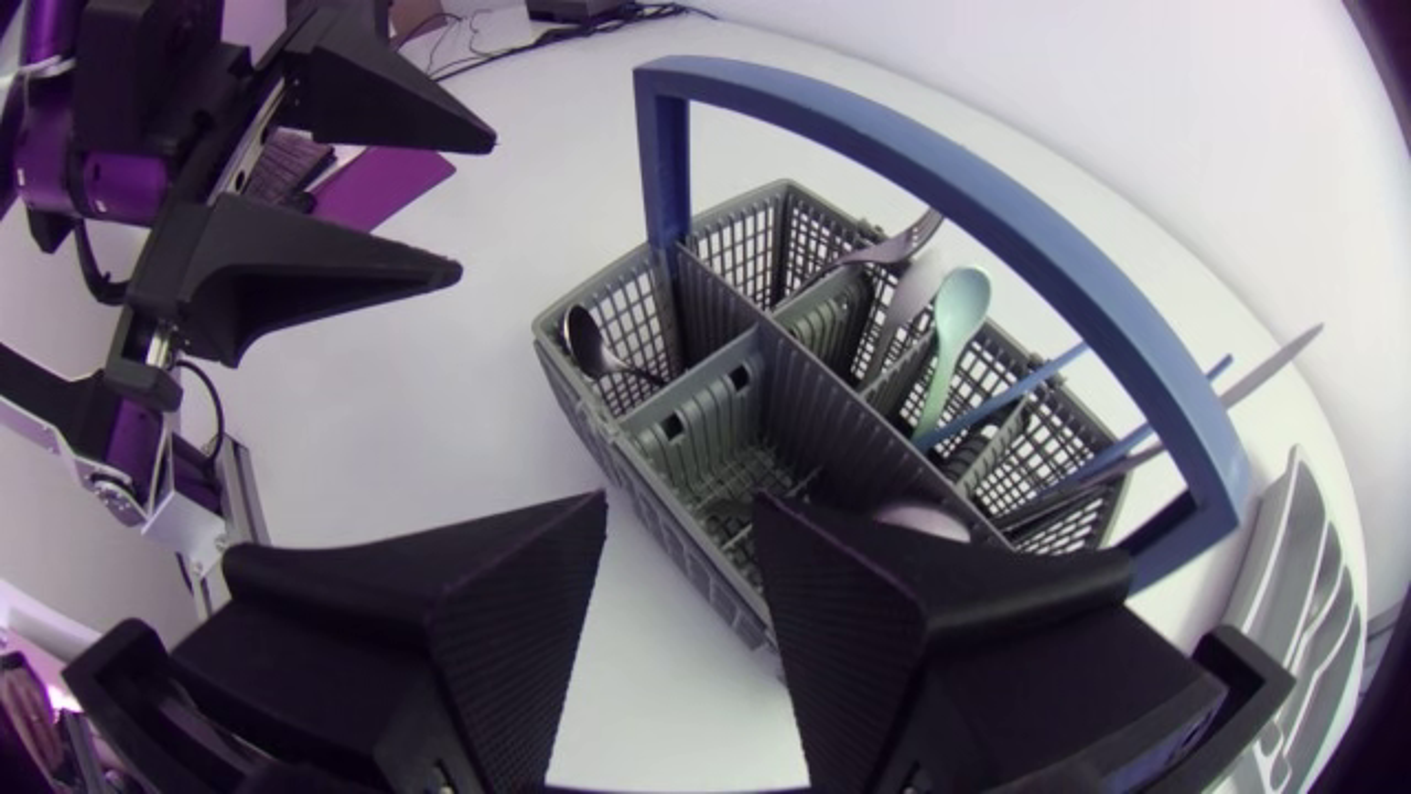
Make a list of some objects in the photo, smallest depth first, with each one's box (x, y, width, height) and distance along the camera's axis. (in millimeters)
- mint green spoon: [913, 265, 79, 174]; 178 mm
- metal fork: [800, 210, 144, 81]; 195 mm
- dark metal spoon: [562, 304, 104, 84]; 205 mm
- gray cutlery basket: [534, 183, 590, 465]; 214 mm

